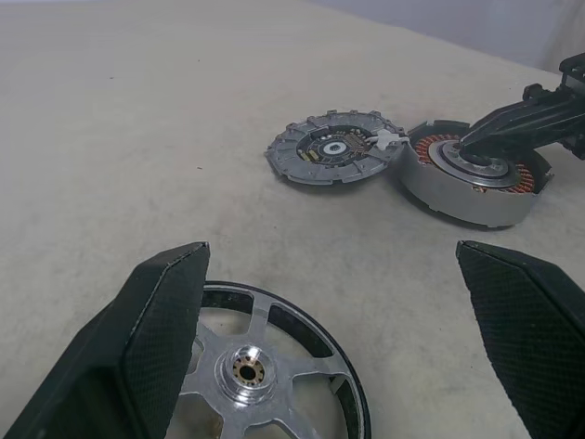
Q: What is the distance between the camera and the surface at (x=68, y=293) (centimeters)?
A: Approximately 16.6 cm
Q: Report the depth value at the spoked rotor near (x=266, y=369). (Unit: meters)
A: Approximately 0.127 m
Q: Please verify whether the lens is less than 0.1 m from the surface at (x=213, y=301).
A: No
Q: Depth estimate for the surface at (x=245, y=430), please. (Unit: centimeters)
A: Approximately 11.2 cm
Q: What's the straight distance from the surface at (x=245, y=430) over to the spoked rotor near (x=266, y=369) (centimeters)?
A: Approximately 2.0 cm
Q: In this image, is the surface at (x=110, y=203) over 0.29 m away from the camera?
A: No
